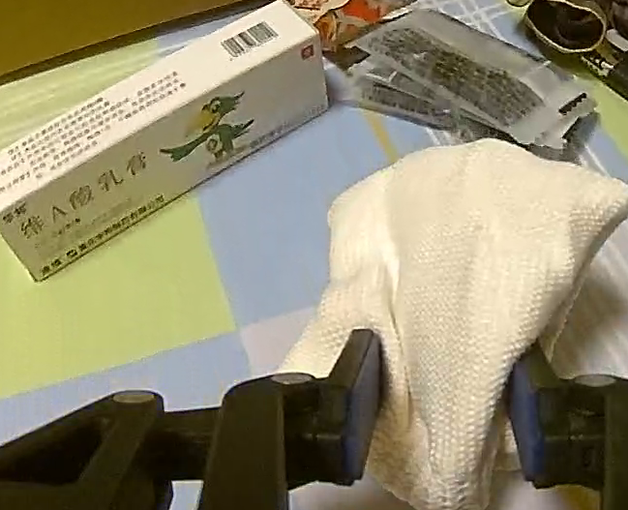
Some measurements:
Prompt: Depth of the spot at pixel 136,344 from the viewer?
Response: 22.8 cm.

Prompt: does the camera sit more than 10 cm from the spot at pixel 86,31
(Y/N)
Response: Y.

Prompt: Need depth of the spot at pixel 432,194 from the camera.
Response: 16.2 cm.

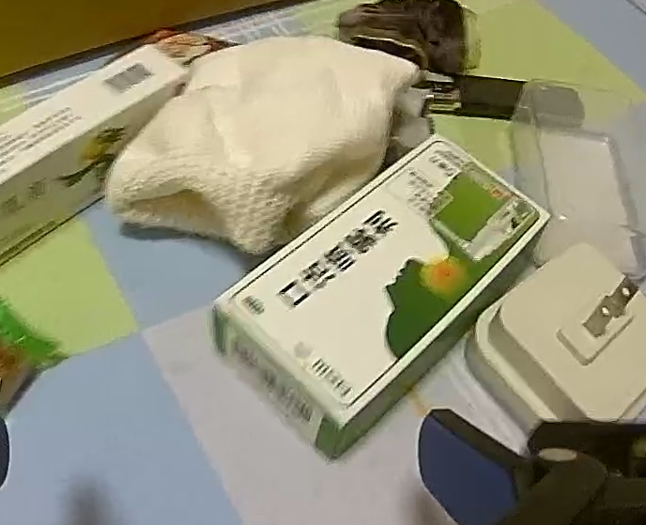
Prompt: Depth of the spot at pixel 639,51 from the viewer?
Response: 38.3 cm.

Prompt: does the camera sit more than 30 cm from the spot at pixel 20,519
(Y/N)
Response: N.

Prompt: Need depth of the spot at pixel 6,54 from the camera.
Response: 28.8 cm.

